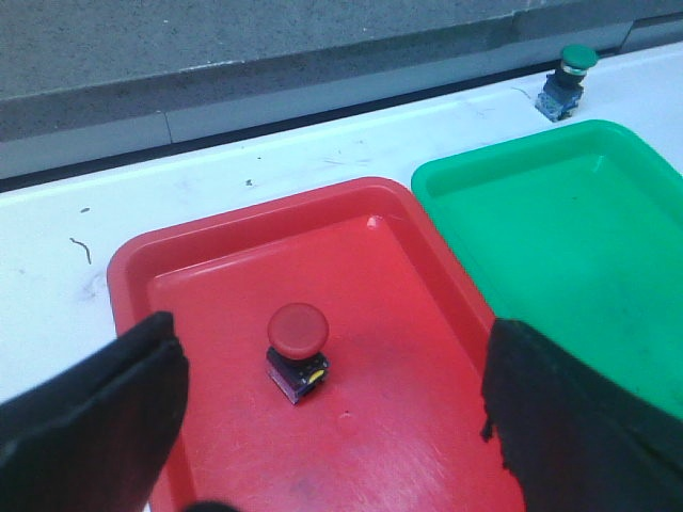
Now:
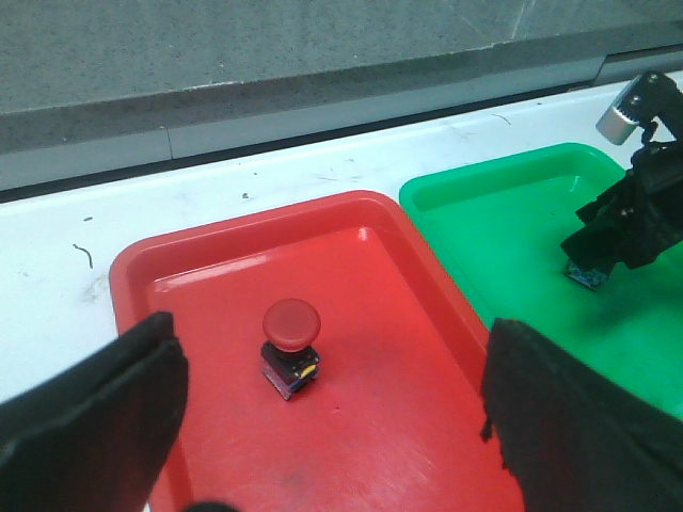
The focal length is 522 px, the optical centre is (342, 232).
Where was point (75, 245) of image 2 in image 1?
[72, 239]
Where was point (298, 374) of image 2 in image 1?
[305, 381]
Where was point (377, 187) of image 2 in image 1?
[387, 172]
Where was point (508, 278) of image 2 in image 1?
[526, 269]
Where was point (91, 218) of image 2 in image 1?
[88, 209]
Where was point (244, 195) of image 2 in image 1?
[248, 182]
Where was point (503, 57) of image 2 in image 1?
[523, 25]
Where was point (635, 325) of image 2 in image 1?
[660, 320]
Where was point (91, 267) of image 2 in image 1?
[89, 262]
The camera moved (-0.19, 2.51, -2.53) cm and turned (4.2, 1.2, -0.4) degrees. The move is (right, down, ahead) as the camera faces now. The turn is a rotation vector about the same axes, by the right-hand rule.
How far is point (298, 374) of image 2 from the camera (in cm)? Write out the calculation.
Same point in image 1: (305, 381)
Lens distortion: small
Without the rotation = (305, 381) rotated by (-4.2, -1.2, 0.4) degrees = (292, 423)
Shift in y = 423 - 374 = 49 px
Pixels from centre = 423 - 232 = 191 px
Depth = (focal length * move down - pixels from centre * move ahead) / shift = (522 * 2.51 - 191 * (-2.53)) / 49 = (1310.22 - (-483.23)) / 49 = 1793.45 / 49 = 36.6 cm
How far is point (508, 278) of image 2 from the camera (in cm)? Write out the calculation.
Same point in image 1: (526, 269)
Lens distortion: small
Without the rotation = (526, 269) rotated by (-4.2, -1.2, 0.4) degrees = (515, 309)
Shift in y = 309 - 278 = 31 px
Pixels from centre = 309 - 232 = 77 px
Depth = (focal length * move down - pixels from centre * move ahead) / shift = (522 * 2.51 - 77 * (-2.53)) / 31 = (1310.22 - (-194.81)) / 31 = 1505.03 / 31 = 48.5 cm
